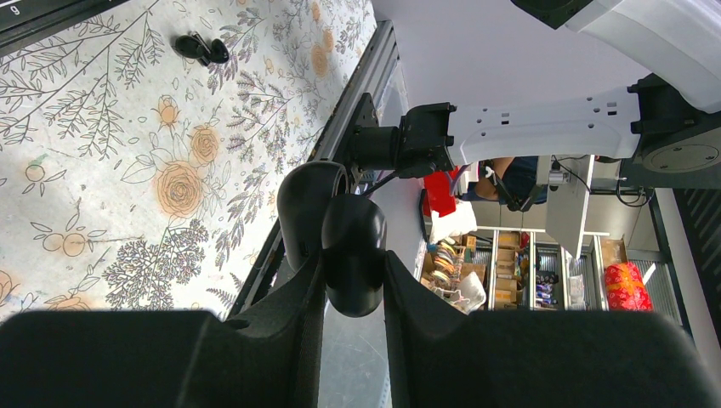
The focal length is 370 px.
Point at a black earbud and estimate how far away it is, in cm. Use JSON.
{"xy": [191, 47], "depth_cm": 25.7}
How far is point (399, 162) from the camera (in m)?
0.491
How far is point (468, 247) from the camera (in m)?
4.291
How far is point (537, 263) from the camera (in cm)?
411.4
